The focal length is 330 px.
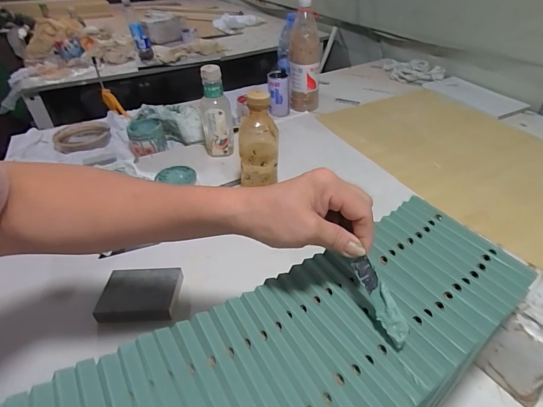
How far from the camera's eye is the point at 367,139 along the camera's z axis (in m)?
0.791

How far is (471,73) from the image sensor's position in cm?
104.2

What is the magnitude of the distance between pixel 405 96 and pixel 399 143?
11.97 inches

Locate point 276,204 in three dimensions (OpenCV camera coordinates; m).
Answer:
(0.005, 0.000, 0.262)

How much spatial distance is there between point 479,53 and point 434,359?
3.707ft

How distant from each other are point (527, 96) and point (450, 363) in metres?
0.995

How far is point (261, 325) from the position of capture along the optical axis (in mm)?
291

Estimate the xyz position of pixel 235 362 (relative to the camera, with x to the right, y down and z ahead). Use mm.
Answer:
(-27, 123, 274)

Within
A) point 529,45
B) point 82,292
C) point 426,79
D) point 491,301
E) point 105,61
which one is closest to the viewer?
point 491,301

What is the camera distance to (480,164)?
0.698m

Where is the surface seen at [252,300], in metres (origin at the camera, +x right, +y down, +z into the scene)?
(-0.016, 0.086, 0.307)

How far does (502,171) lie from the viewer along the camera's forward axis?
67.7 cm

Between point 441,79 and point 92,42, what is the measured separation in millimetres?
1474

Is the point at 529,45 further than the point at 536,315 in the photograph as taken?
Yes

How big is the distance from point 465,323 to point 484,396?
16.3cm

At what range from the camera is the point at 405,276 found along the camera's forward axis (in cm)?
32.3

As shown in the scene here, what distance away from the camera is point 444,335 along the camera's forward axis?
0.276 m

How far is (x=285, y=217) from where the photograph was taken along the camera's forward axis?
257mm

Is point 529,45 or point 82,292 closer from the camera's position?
point 82,292

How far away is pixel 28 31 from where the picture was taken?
1.741 m

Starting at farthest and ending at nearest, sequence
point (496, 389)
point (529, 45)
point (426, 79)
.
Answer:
point (426, 79), point (529, 45), point (496, 389)

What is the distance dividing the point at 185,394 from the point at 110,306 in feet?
0.816

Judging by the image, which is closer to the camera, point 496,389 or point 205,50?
point 496,389
